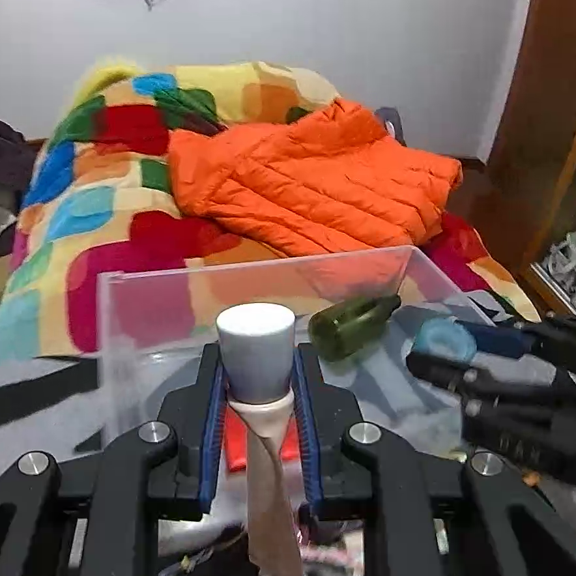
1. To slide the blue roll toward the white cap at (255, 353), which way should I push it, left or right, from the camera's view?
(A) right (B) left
(B) left
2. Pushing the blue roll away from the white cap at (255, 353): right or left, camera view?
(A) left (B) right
(B) right
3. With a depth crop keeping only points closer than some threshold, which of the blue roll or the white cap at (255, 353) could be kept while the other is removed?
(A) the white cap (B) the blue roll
(A) the white cap
